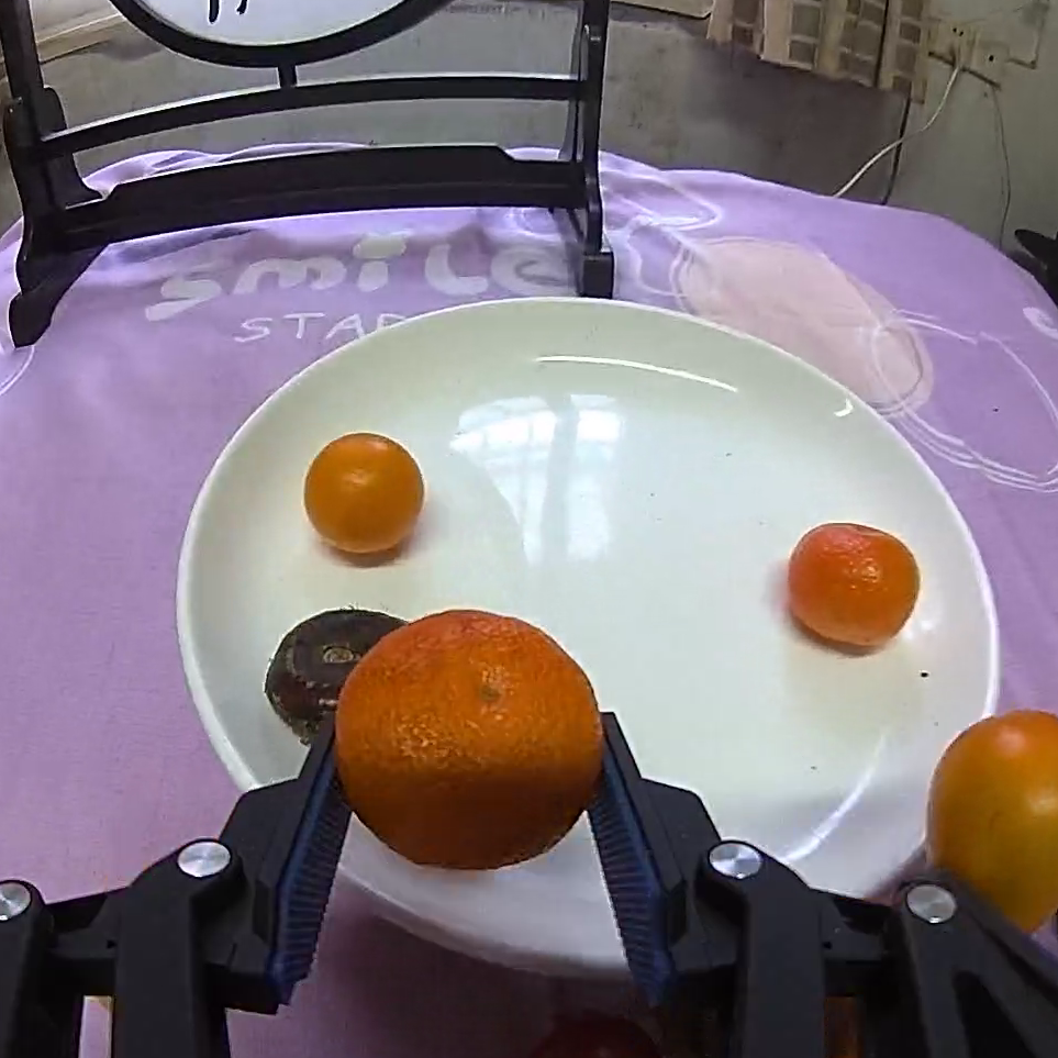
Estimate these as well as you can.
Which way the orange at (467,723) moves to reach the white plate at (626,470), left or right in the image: right.
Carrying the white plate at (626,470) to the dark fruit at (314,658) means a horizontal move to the left in the frame.
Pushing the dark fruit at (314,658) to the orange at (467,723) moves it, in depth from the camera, closer
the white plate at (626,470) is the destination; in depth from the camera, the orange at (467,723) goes farther
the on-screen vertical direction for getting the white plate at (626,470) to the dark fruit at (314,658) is down
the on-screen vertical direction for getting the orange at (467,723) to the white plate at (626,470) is up
